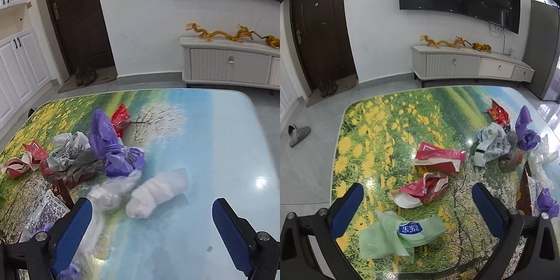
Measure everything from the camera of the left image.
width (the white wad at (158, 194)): 3.0 centimetres
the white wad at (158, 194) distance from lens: 18.4 centimetres
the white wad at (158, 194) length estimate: 8.5 centimetres
